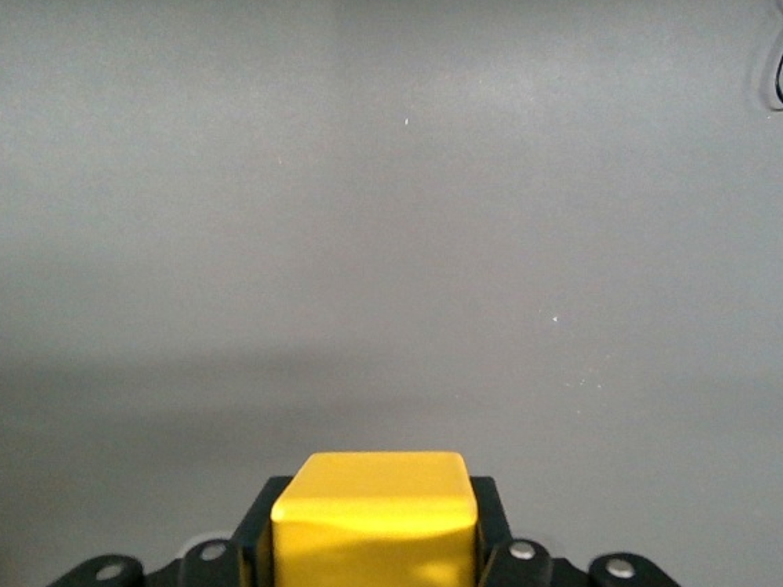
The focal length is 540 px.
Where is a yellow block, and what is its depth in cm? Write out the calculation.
Position in the image: (371, 527)
Edges: (273, 551), (474, 551)
Span in the image = 474 - 273 = 201 px
Physical span: about 4.8 cm
Depth = focal length * physical span / span in the image = 540 * 4.8 / 201 = 12.9 cm
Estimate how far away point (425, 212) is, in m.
0.502
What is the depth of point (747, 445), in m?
0.551
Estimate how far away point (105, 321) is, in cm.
53.5
